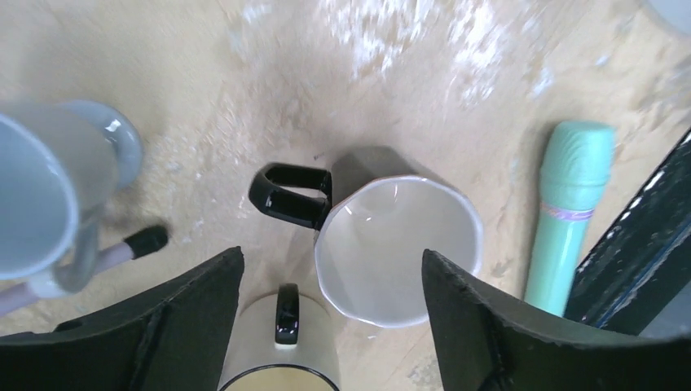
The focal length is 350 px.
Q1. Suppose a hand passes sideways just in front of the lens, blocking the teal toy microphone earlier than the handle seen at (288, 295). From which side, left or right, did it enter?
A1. right

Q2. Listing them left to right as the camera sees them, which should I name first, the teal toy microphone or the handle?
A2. the handle

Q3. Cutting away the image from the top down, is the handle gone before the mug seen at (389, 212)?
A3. no

